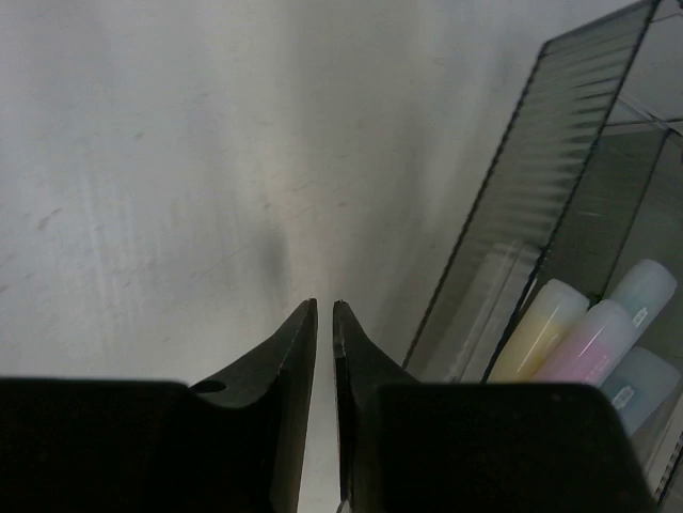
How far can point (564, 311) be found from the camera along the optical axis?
0.593 ft

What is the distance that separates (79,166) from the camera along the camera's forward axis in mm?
179

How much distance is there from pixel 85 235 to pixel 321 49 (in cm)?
13.8

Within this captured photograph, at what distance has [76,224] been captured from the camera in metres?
0.184

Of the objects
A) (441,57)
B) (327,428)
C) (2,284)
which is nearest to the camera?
(2,284)

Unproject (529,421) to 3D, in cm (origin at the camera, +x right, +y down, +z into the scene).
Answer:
(1.5, 1.2, 3.2)

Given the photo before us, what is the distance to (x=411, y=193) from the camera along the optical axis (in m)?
0.225

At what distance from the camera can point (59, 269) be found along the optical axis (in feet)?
0.608

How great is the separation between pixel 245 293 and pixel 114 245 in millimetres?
64

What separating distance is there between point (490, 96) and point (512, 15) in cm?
4.3

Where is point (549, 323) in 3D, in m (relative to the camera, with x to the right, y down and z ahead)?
(0.090, 0.026, 0.181)

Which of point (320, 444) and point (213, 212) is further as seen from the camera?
point (320, 444)

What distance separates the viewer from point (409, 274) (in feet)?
0.770

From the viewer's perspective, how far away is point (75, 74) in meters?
0.172

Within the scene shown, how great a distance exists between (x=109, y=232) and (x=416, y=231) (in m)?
0.153

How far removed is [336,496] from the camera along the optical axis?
25.2 cm

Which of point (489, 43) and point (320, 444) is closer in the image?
point (489, 43)

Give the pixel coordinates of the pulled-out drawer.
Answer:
(555,246)
